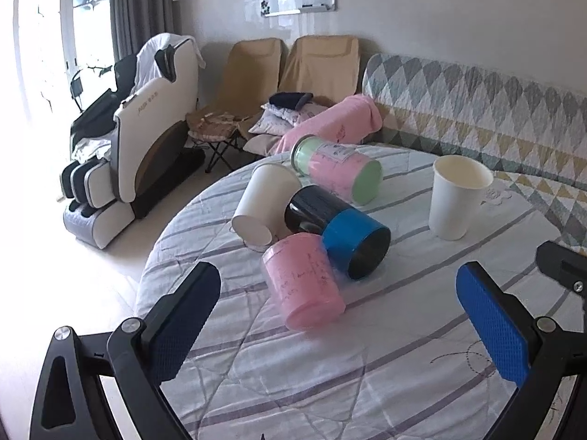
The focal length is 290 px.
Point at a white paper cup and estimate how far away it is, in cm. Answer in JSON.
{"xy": [264, 206], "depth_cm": 31.8}
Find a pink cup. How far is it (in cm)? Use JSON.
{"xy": [303, 287], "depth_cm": 21.6}
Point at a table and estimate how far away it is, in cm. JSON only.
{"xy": [366, 386], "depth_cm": 18.1}
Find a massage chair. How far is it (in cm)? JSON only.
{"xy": [143, 136], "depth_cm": 135.5}
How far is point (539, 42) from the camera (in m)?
1.039
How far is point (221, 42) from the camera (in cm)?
198.9
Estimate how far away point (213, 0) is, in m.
1.820
